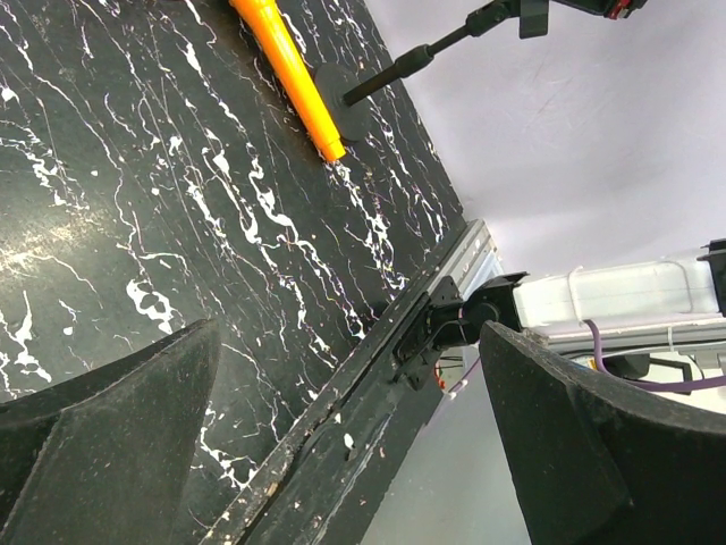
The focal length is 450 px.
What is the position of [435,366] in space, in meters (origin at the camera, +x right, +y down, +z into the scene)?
(0.114, 0.128, 0.631)

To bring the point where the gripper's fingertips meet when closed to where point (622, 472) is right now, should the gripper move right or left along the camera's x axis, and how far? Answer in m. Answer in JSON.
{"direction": "right", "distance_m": 0.046}

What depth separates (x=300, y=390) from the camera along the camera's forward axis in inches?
18.05

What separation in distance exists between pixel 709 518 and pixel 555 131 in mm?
734

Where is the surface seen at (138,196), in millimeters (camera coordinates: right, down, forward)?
(-183, -67, 374)

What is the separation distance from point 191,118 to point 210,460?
12.36 inches

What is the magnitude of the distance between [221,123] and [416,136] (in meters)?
0.38

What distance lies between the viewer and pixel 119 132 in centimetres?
37.3

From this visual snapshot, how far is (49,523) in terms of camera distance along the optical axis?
6.9 centimetres

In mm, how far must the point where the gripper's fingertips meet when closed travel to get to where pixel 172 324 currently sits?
272

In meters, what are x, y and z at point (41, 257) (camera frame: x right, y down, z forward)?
(-0.223, -0.014, 0.313)

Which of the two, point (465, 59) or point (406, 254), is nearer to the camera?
point (406, 254)

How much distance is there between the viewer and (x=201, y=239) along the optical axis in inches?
16.10

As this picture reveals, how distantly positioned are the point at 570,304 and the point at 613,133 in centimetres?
32.3

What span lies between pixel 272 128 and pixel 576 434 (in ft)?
1.57

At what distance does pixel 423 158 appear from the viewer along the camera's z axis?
740 mm

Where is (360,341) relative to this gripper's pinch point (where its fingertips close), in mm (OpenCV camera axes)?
(9, 61, 392)

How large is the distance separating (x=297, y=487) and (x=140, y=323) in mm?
222

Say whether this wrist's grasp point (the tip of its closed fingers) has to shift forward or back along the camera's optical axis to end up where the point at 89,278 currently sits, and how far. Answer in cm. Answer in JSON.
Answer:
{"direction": "forward", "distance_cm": 18.4}

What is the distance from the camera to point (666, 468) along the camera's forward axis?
62 mm

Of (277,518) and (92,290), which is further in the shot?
(277,518)

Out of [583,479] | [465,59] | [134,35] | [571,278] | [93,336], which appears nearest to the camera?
[583,479]

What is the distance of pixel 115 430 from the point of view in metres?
0.08

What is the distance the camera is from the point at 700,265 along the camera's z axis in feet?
1.35

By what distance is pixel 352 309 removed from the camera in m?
0.54

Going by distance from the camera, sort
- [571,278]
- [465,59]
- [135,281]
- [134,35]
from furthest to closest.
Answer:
[465,59] → [571,278] → [134,35] → [135,281]

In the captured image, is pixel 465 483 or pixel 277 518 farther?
pixel 465 483
